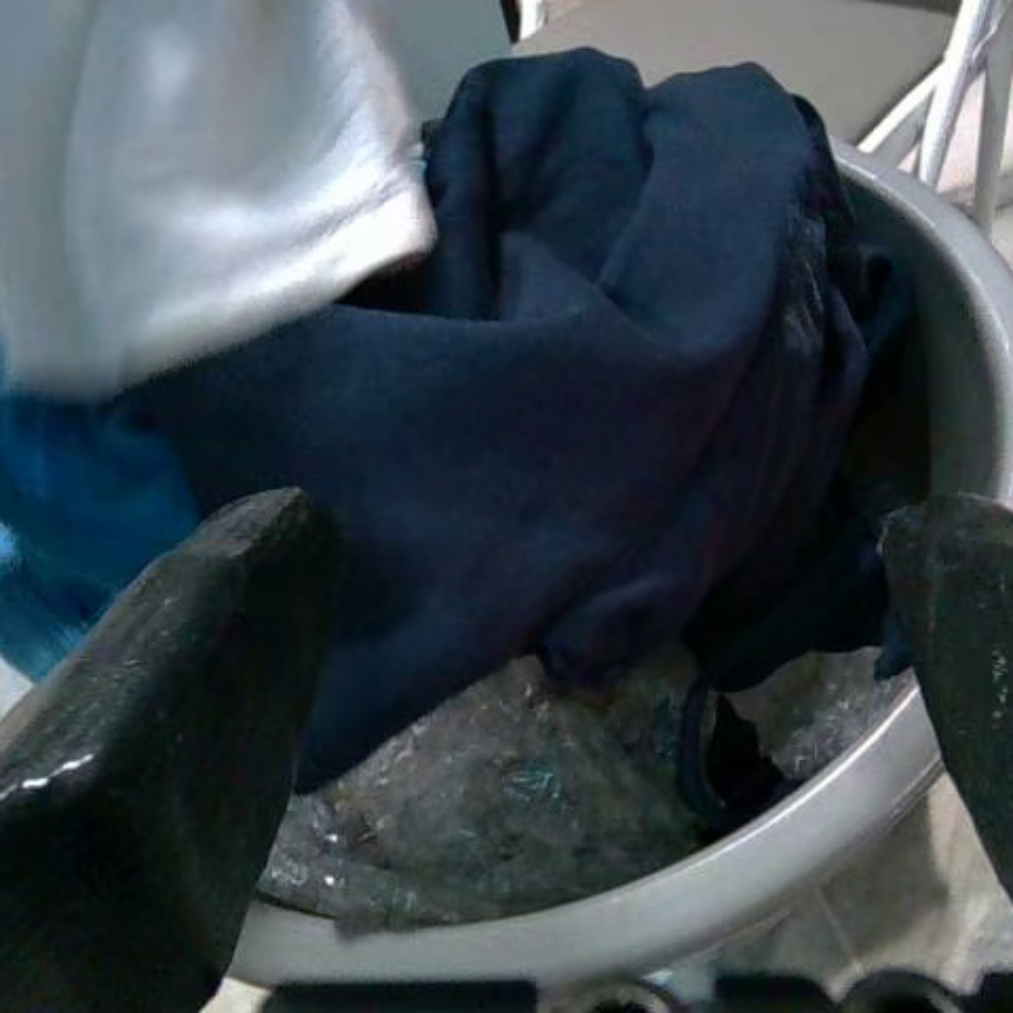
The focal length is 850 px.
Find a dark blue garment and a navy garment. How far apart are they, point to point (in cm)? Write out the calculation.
Dark blue garment: pixel (83, 497), depth ≈ 15.4 cm
Navy garment: pixel (570, 431), depth ≈ 16.6 cm
Difference in the image plane ≈ 8.9 cm
Depth difference = 16.6 − 15.4 = 1.2 cm
Distance = √(difference in the image plane² + depth difference²) = √(8.9² + 1.2²) = 9.0 cm
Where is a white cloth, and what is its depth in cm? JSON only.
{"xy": [176, 174], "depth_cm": 15.4}
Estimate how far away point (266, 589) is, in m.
0.079
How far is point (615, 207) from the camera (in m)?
0.197
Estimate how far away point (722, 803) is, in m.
0.210
